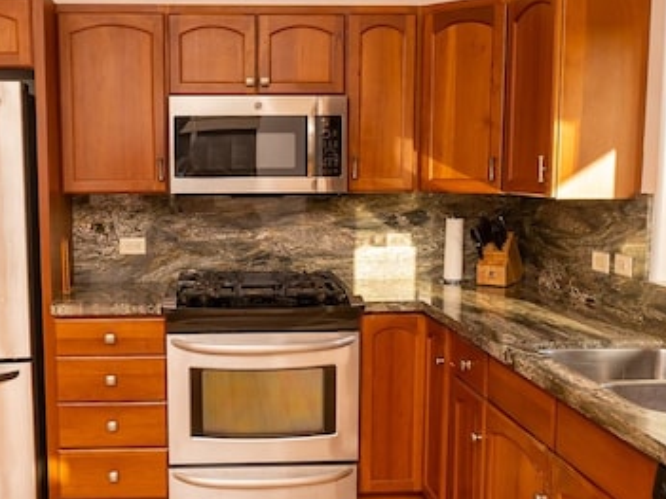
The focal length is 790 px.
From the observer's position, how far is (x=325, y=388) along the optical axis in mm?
3206

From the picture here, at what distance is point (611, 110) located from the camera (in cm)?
281

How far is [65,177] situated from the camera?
3.27 metres

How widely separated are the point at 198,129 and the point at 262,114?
279 millimetres

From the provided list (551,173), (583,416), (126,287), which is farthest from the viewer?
(126,287)

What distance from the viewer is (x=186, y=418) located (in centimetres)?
311

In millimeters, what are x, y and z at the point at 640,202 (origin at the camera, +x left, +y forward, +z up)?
(-1061, 2888, 163)

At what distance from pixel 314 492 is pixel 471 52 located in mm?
1909

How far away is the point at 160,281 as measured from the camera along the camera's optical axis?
144 inches

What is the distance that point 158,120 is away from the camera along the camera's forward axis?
3312mm

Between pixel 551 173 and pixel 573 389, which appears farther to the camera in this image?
pixel 551 173

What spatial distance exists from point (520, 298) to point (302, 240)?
104cm

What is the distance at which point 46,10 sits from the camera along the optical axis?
3044mm

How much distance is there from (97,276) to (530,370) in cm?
215

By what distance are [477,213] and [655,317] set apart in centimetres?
130

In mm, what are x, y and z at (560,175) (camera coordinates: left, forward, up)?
(-769, 2800, 251)

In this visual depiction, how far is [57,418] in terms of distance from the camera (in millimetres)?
3077

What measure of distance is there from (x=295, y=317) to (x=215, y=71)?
1.11 meters

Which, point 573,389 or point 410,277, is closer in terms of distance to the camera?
point 573,389

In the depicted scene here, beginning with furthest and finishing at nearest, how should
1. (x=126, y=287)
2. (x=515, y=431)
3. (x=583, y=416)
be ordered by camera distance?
1. (x=126, y=287)
2. (x=515, y=431)
3. (x=583, y=416)

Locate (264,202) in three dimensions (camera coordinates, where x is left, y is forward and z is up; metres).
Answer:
(0.33, 3.75, 0.22)

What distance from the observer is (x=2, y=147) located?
2.86 metres
